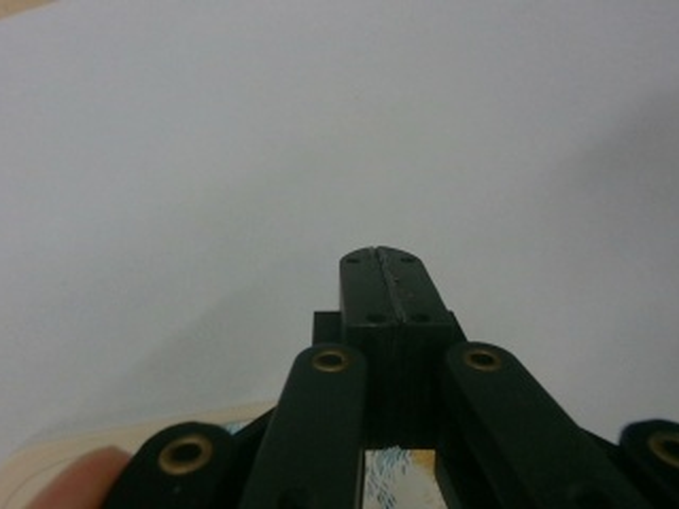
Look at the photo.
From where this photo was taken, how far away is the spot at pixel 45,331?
About 16.2 cm.

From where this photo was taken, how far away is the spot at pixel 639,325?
About 18.7 cm.

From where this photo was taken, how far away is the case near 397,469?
About 14.3 cm.

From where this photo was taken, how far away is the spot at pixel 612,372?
About 17.4 cm.

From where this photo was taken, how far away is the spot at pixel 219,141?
About 22.4 cm.

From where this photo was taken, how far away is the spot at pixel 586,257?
About 20.4 cm.

